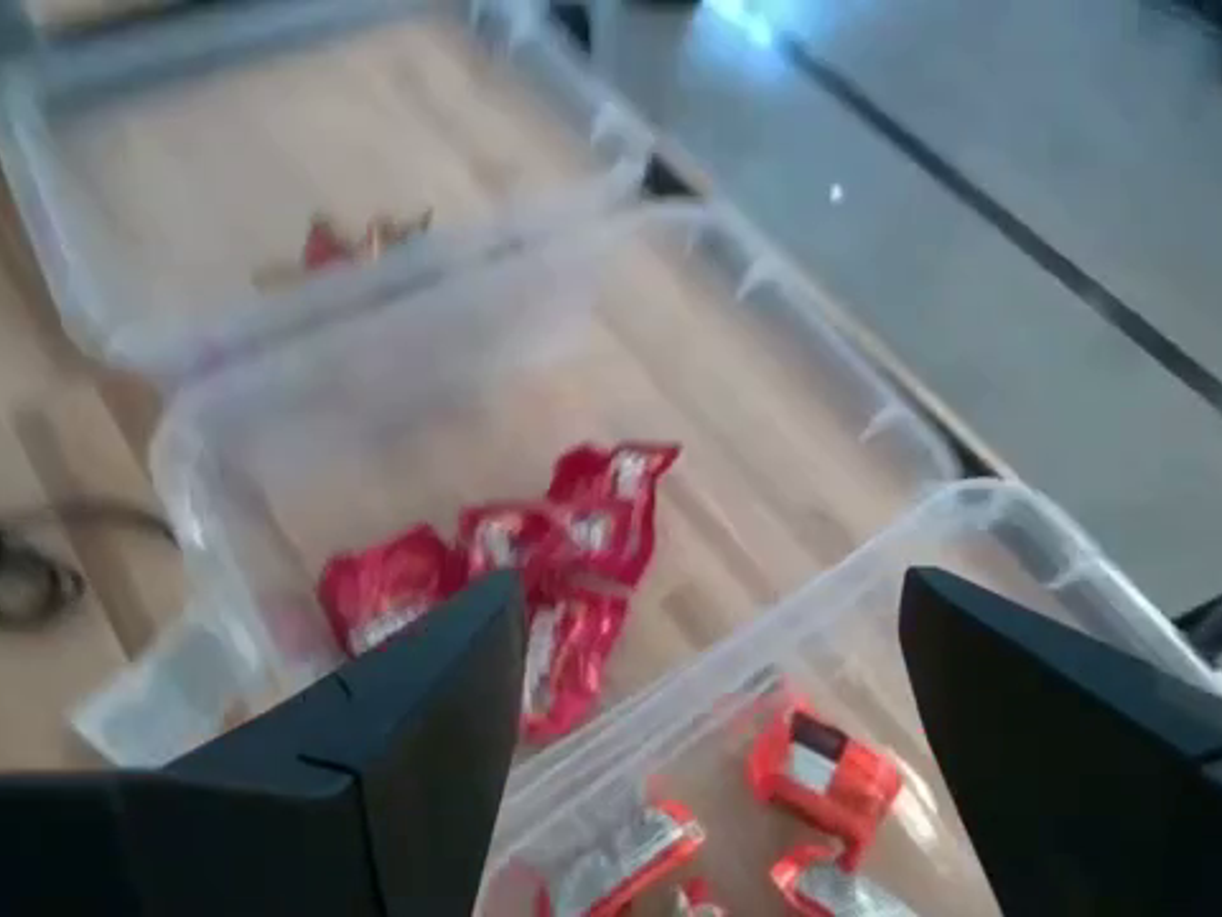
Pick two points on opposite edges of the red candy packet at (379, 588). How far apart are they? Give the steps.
Real size ≈ 6.6 cm
Edges: (327, 615), (454, 551)
Size in the image = √((454 − 327)² + (615 − 551)²) = 142 px
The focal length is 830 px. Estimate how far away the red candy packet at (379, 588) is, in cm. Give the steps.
Depth = focal length × real size / size in the image = 830 × 6.6 / 142 = 38.6 cm
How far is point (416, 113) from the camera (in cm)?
60.3
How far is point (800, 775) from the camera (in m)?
0.37
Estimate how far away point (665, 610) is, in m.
0.43
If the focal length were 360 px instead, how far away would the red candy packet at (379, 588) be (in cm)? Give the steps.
Depth = focal length × real size / size in the image = 360 × 6.6 / 142 = 16.7 cm
